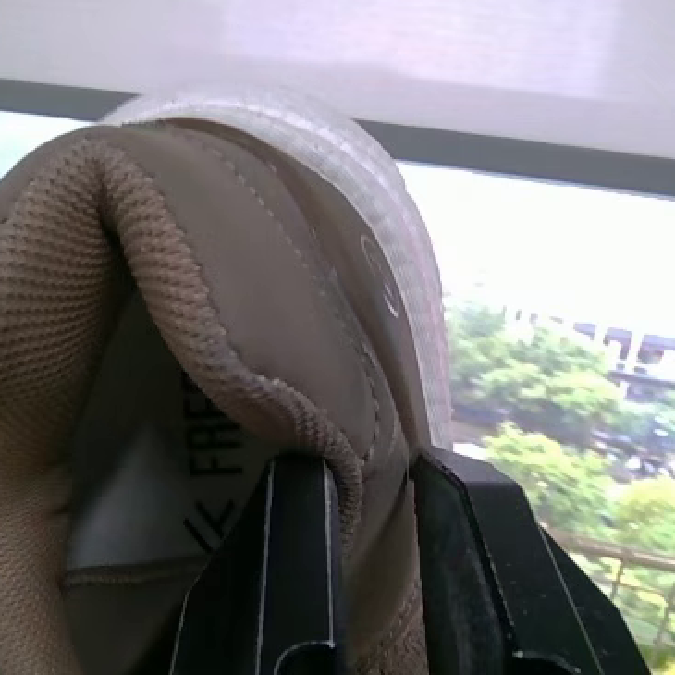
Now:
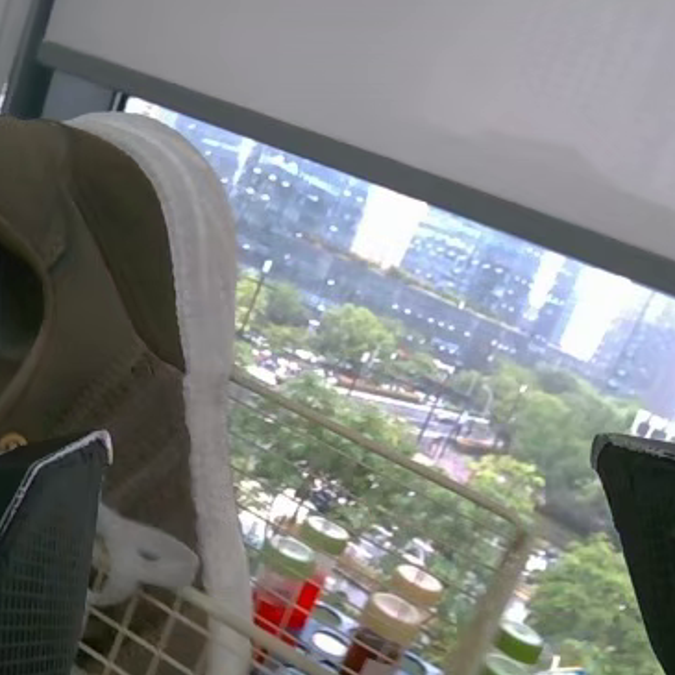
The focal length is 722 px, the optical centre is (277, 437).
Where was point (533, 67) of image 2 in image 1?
out of view
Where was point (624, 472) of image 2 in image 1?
on the gripper
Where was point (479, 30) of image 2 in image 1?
out of view
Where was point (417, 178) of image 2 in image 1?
hidden
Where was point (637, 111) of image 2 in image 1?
out of view
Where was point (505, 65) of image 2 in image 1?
out of view
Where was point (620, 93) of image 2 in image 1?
out of view
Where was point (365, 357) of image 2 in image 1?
hidden
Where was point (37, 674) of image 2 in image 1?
on the gripper
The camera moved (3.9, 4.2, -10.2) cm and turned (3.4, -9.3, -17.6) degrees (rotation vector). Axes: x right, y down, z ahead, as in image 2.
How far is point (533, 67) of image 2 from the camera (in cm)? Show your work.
Same point in image 1: out of view, so can't triangulate
Estimated depth ≈ 74.7 cm
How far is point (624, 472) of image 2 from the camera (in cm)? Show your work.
Same point in image 1: it moves with the camera, so can't triangulate
Estimated depth ≈ 9.3 cm
